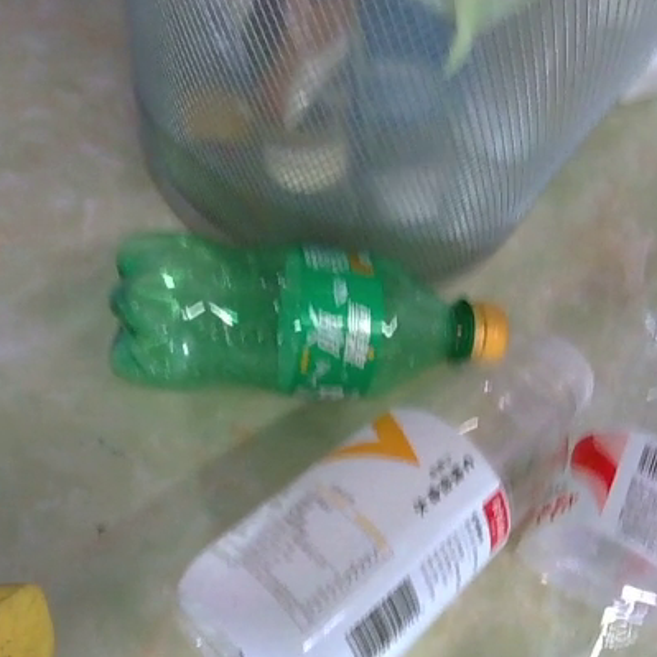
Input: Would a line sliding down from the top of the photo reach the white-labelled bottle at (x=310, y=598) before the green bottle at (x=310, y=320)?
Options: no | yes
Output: no
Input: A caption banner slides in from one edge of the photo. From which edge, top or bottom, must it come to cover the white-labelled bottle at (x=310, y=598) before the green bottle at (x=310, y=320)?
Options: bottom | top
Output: bottom
